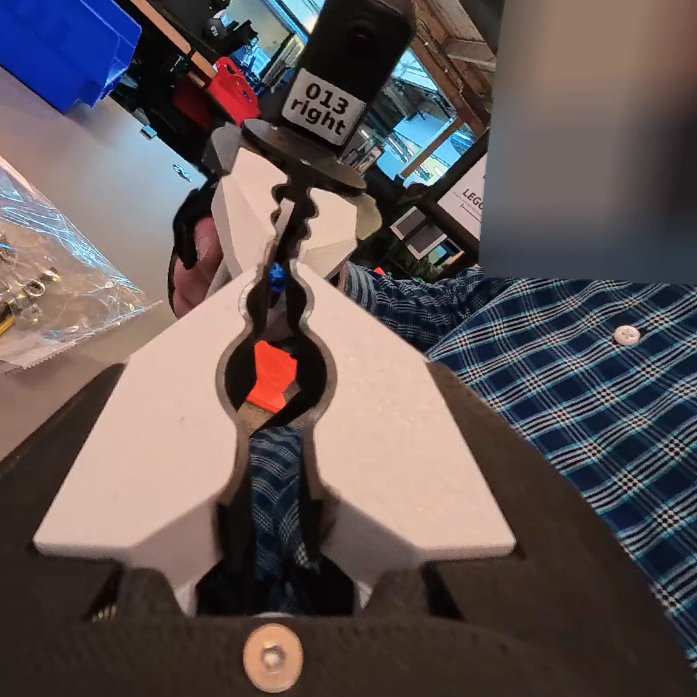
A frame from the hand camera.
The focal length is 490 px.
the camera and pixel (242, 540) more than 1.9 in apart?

Yes.

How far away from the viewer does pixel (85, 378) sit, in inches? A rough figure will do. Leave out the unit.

10

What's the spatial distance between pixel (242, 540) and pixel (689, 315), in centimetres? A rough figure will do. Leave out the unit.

26

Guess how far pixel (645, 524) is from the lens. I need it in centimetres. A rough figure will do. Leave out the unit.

21

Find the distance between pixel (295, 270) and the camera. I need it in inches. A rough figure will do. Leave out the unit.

5

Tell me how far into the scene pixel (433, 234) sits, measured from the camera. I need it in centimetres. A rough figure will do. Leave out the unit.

225

